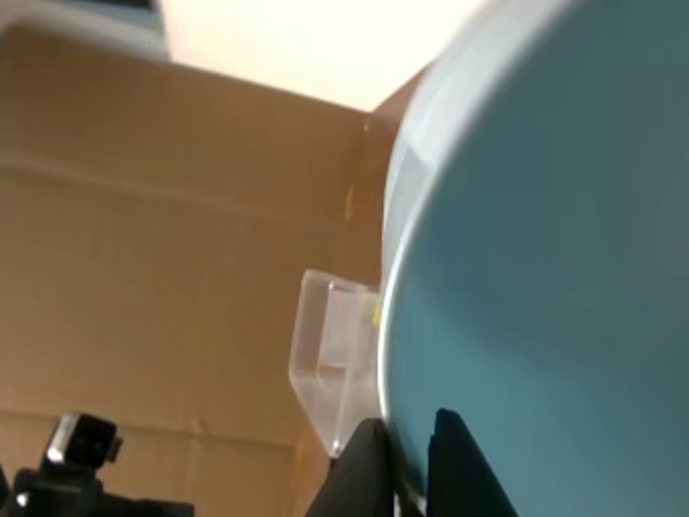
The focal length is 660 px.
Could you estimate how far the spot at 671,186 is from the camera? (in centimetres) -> 12.0 centimeters
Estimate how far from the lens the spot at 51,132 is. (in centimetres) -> 107.6 centimeters
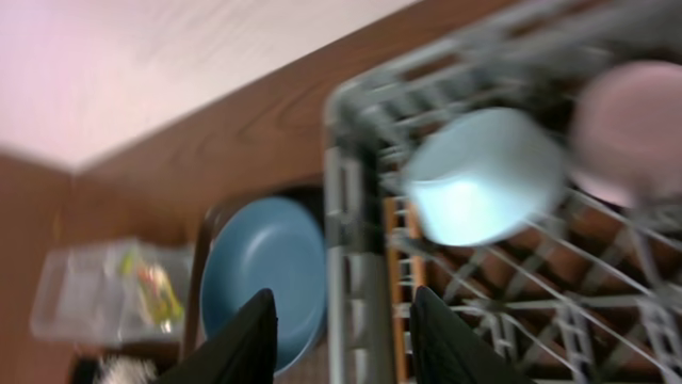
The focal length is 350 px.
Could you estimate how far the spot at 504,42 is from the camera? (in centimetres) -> 27.5 centimeters
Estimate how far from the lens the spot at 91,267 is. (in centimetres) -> 67.0 centimeters
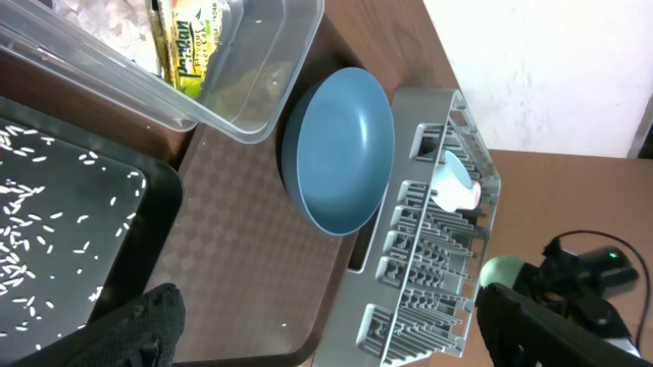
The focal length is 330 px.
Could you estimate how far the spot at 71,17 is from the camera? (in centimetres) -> 19.6 centimeters
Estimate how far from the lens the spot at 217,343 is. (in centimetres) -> 34.5 centimeters
